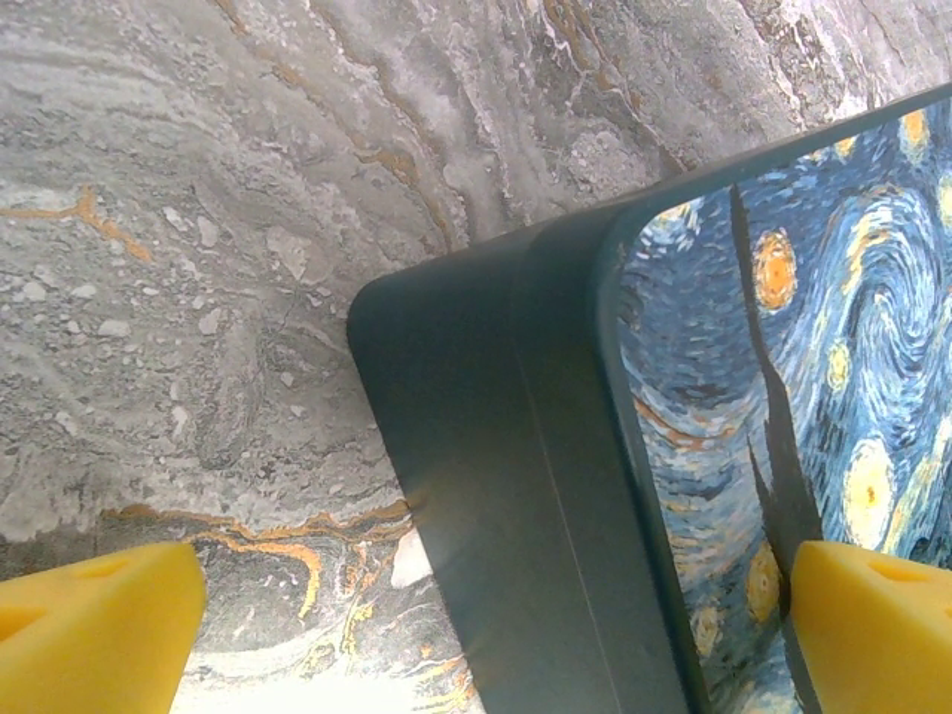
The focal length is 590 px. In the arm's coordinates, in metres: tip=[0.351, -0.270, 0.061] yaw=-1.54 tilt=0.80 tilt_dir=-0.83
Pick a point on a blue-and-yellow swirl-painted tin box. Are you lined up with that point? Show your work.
Blue-and-yellow swirl-painted tin box: pixel (643, 393)
Where the gripper would land if lowered vertically: (365, 523)
Gap right in the picture ~ -0.001 m
Gap up in the picture ~ 0.029 m
Picture right, in the arm's axes = (cos(yaw), sin(yaw)) = (cos(-1.54), sin(-1.54)) = (0.031, -1.000)
Picture up, in the arm's axes = (-sin(yaw), cos(yaw)) = (1.000, 0.031)
Move = gap right * picture right + gap up * picture up = -0.001 * (0.031, -1.000) + 0.029 * (1.000, 0.031) = (0.029, 0.002) m
Goal = tip + move = (0.351, -0.270) + (0.029, 0.002) = (0.380, -0.268) m
Distance to move = sqrt(0.029**2 + 0.002**2) = 0.029 m
Lined up (within 0.02 m)? 0.029 >= 0.02, so no
